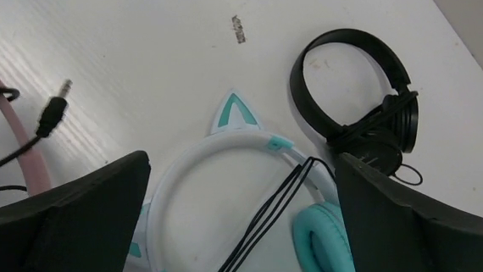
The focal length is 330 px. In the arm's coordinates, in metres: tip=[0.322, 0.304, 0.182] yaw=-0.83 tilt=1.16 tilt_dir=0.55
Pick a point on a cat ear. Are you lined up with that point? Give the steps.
Cat ear: at (235, 115)
Spot straight below the gripper: (178, 179)
Offset right in the image ≈ 0.048 m
Offset up in the image ≈ 0.059 m
Image right, in the arm's axes = (cos(yaw), sin(yaw)) = (cos(-0.83), sin(-0.83)) = (0.675, -0.738)
Image up, in the arm's axes = (-sin(yaw), cos(yaw)) = (0.738, 0.675)
Move = offset right · image right + offset up · image up = 0.048 · (0.675, -0.738) + 0.059 · (0.738, 0.675) = (0.076, 0.004) m
Goal = tip + move = (0.322, 0.304) + (0.076, 0.004) = (0.398, 0.308) m
Length of the move = √(0.076² + 0.004²) = 0.076 m
Lined up (within 0.02 m)? 0.076 ≥ 0.02, so no
